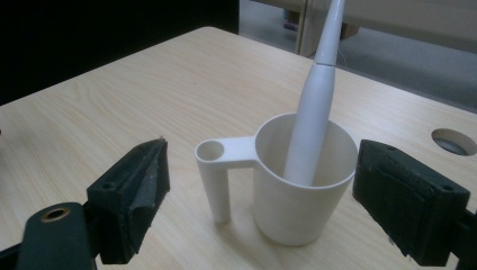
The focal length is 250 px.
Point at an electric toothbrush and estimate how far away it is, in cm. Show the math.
Location: (315, 95)
Edge pixels: (303, 88), (332, 95)
Size in the image = sqrt((332 - 303)**2 + (95 - 88)**2) = 30 px
Physical size ~ 2.1 cm
Distance from the camera = focal length * physical size / size in the image = 250 * 2.1 / 30 = 17.5 cm
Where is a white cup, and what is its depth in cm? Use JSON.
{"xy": [300, 189], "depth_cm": 15.1}
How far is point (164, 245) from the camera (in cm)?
22.4
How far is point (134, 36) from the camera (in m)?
1.005
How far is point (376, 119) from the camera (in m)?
0.345
